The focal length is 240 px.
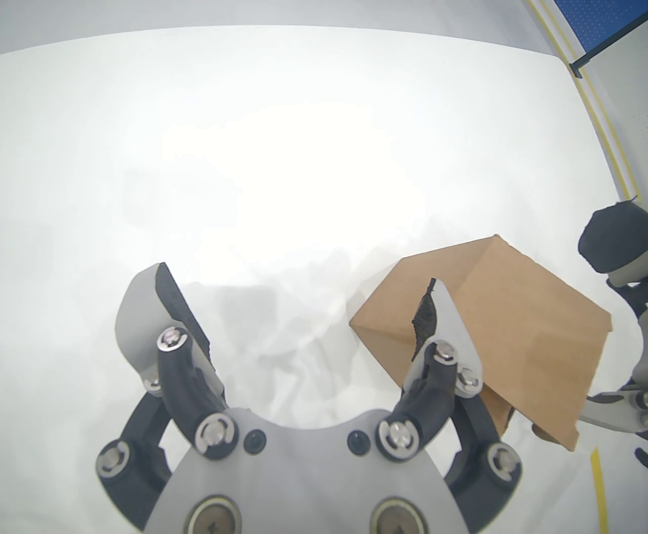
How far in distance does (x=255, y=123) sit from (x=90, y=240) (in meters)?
0.139

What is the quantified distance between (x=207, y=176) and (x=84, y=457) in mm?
189

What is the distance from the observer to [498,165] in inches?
10.90

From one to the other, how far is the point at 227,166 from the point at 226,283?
85 millimetres

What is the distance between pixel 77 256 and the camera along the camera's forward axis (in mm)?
137

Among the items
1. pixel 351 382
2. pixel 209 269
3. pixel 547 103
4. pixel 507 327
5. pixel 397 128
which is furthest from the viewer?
pixel 547 103

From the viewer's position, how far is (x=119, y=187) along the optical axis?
0.487 ft

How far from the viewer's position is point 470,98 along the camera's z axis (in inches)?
10.78

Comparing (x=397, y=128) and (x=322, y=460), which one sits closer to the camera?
(x=322, y=460)

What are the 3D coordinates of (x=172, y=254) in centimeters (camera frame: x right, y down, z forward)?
(-8.9, -1.1, 15.5)

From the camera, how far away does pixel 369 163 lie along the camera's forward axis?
214 mm

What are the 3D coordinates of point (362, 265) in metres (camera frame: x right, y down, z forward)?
(0.044, -0.005, 0.200)

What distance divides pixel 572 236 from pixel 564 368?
331mm

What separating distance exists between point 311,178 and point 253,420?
17.5 cm

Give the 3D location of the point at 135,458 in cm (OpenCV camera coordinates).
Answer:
(-4.8, 5.2, 6.2)

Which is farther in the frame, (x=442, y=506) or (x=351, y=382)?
(x=351, y=382)

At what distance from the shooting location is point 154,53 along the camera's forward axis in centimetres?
16.3

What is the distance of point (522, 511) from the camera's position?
0.237 meters

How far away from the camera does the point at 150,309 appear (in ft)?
0.254

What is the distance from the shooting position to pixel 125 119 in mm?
153

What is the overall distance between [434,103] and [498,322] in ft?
0.810

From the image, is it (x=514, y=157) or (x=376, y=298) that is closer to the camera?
(x=376, y=298)

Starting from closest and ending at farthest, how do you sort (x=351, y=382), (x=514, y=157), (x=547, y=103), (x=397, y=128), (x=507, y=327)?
(x=507, y=327) < (x=351, y=382) < (x=397, y=128) < (x=514, y=157) < (x=547, y=103)
